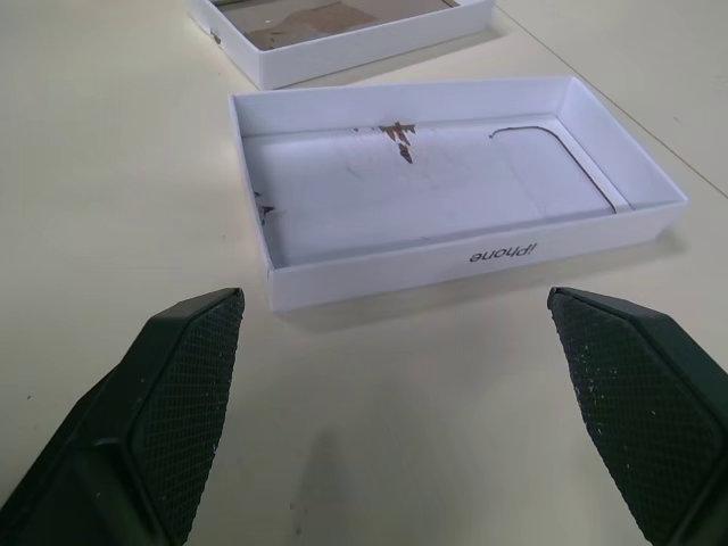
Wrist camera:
Pixel (471, 69) vs pixel (208, 69), which is nearer the lens?
pixel (208, 69)

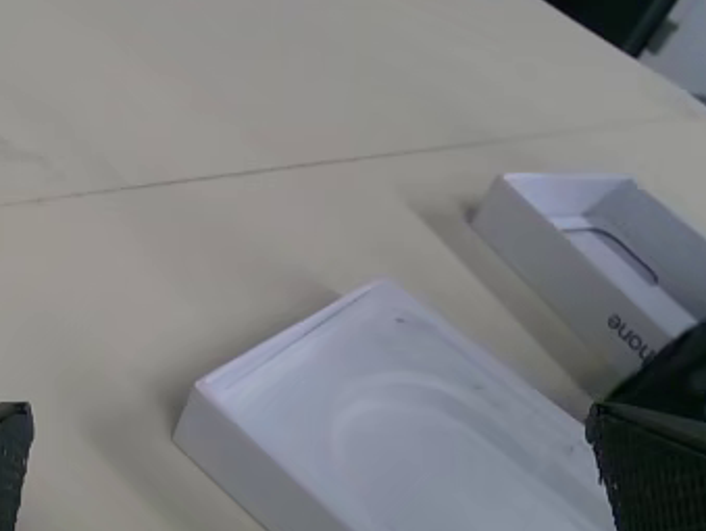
Pixel (690, 492) vs pixel (284, 498), which is nearer the lens?
pixel (690, 492)

